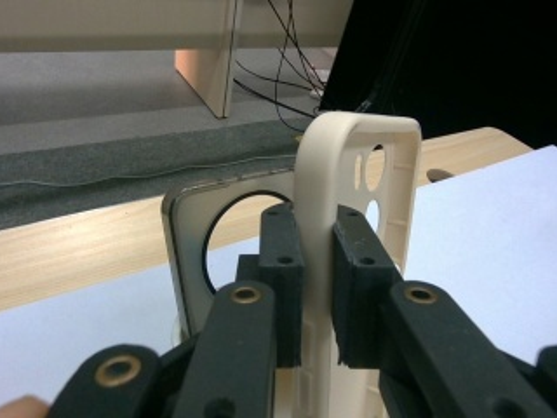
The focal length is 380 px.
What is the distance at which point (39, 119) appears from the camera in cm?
153.1

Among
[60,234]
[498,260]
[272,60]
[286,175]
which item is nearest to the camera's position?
[286,175]

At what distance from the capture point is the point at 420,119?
142.6 cm

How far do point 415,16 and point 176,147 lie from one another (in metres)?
1.007

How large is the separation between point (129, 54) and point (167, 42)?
2.711ft

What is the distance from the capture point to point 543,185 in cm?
49.5

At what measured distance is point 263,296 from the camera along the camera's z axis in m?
0.071

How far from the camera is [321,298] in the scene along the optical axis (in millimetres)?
100

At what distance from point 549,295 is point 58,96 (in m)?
1.906

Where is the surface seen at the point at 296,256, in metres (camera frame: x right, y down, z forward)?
(0.004, 0.010, 0.082)

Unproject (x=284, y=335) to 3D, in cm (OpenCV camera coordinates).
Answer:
(0.1, 2.7, 8.0)

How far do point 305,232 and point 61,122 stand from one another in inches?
68.17

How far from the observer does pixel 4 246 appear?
0.303 meters

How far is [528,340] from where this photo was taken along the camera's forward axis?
0.992 feet

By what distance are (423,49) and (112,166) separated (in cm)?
121.1

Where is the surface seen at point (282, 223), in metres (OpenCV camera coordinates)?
(0.001, 0.004, 0.100)

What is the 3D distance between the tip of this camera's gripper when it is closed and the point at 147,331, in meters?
0.182

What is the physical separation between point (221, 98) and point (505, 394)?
5.794ft

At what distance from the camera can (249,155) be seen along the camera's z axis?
1.607m

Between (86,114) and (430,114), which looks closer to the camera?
(430,114)

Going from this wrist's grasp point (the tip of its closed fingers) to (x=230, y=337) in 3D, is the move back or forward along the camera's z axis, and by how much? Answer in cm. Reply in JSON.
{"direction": "back", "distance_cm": 5.3}

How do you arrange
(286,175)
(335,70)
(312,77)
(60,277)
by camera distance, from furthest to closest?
(312,77) → (335,70) → (60,277) → (286,175)

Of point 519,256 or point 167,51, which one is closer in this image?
point 519,256

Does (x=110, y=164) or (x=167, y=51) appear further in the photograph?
(x=167, y=51)

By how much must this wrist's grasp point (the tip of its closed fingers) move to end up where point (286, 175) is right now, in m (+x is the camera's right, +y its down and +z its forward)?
(-0.006, -0.022, 0.053)

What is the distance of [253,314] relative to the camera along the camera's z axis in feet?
0.216

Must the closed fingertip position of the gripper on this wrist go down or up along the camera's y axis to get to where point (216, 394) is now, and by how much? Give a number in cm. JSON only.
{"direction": "down", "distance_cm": 1.7}
